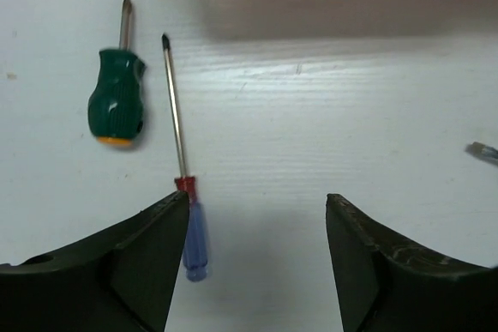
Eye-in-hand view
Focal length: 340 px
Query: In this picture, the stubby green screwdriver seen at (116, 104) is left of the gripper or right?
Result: Left.
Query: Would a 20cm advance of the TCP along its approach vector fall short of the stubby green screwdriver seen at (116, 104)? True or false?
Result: False.
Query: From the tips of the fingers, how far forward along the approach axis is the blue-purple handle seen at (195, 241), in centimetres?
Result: 2.4cm.
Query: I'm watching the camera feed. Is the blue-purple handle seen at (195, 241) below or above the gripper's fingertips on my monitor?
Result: Below.
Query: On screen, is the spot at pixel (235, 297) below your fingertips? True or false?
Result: True.
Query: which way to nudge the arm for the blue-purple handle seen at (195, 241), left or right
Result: Left.
